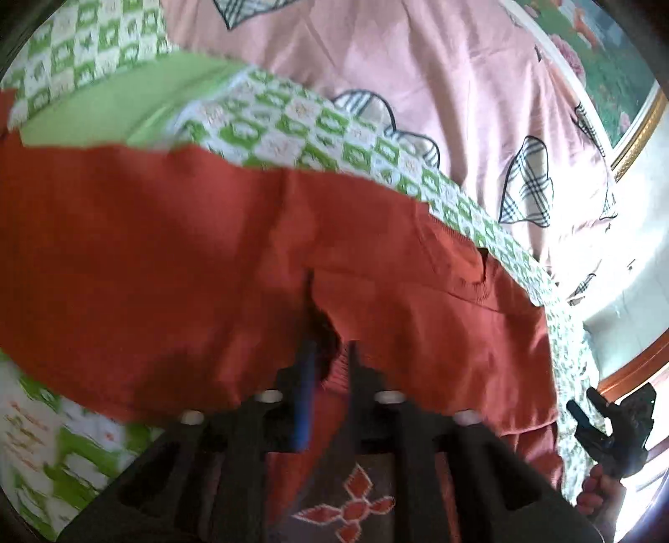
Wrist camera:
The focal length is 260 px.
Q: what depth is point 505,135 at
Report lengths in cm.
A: 31 cm
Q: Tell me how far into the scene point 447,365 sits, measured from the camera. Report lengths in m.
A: 0.20 m
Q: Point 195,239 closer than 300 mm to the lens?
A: yes
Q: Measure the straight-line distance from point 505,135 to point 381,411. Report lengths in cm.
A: 46 cm
